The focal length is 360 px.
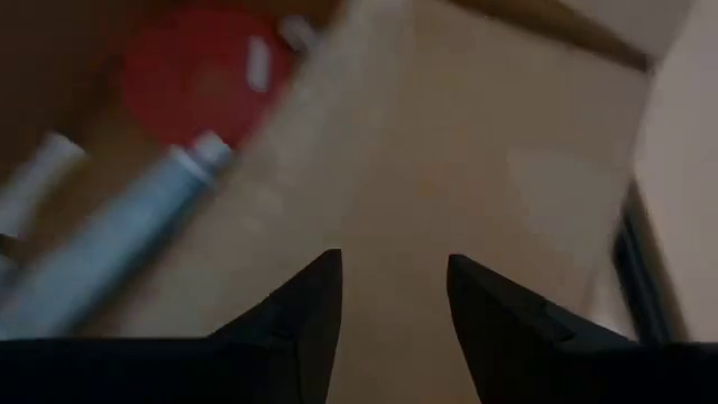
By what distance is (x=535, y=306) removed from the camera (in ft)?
0.23

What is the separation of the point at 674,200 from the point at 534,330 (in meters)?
0.43

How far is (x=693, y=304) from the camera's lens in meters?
0.35

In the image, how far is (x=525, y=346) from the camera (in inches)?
2.56

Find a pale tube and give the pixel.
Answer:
[107,247]

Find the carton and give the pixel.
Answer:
(450, 168)

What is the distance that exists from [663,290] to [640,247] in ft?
0.15

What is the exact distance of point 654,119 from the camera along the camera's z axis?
1.281ft

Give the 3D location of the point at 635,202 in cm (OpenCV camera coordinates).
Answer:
(27.2, -0.2, 36.0)

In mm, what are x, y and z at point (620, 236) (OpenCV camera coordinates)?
(247, 30, 345)

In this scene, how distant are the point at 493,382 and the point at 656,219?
15.39 inches

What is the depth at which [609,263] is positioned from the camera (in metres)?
0.34

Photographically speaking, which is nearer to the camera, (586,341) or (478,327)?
(586,341)

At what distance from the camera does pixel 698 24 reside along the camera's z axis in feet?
1.44

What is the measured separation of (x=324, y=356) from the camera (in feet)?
0.27

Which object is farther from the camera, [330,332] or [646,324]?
[646,324]

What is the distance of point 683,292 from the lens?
350 mm

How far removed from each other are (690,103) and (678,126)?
38 millimetres

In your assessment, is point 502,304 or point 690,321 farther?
point 690,321
